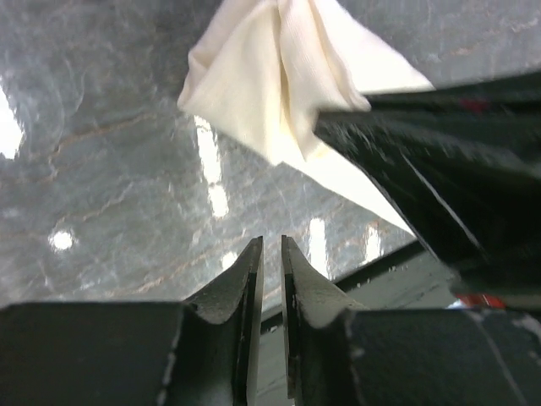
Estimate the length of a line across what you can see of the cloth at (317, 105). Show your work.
Actual size ≈ 8.5 cm
Edge pixels: (289, 164), (358, 24)
Apparent size = √((358 − 289)² + (164 − 24)²) = 156 px
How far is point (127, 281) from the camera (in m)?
0.19
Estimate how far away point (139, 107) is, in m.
0.16
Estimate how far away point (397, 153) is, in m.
0.12
